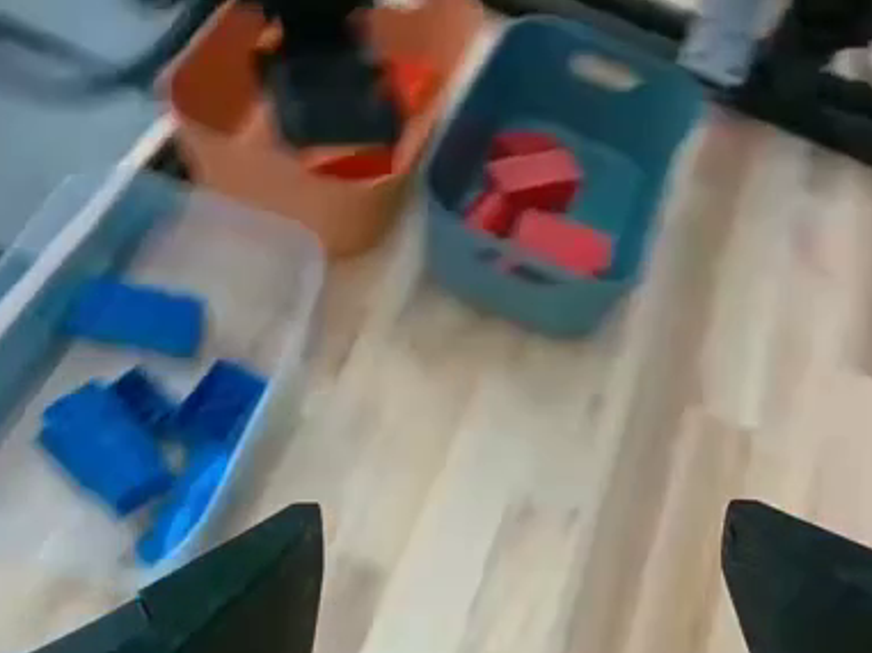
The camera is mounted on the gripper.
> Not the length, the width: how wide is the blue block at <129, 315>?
It measures about 34 mm.
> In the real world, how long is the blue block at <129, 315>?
74 mm or so.
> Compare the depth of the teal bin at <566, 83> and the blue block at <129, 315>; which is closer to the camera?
That's the blue block.
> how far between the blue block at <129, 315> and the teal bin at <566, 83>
The distance is about 338 mm.
